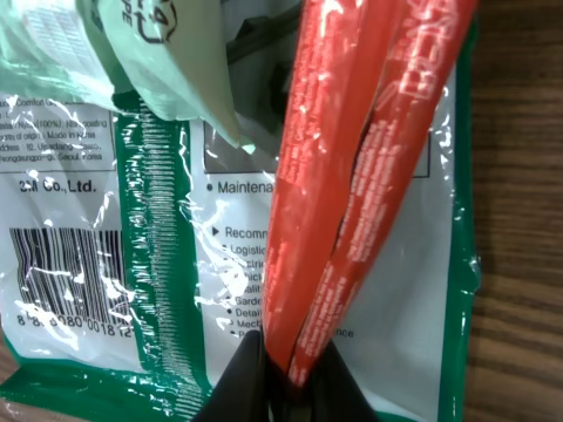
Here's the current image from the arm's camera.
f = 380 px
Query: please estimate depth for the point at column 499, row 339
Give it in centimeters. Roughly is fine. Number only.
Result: 8
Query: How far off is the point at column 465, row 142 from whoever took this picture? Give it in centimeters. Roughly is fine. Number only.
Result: 8
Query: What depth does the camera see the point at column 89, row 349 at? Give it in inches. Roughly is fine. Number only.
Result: 4
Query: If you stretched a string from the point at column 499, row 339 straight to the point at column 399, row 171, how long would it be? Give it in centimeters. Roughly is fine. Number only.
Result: 5
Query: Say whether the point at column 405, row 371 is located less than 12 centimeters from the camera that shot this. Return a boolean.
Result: True
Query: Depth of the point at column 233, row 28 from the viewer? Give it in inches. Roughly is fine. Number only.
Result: 3
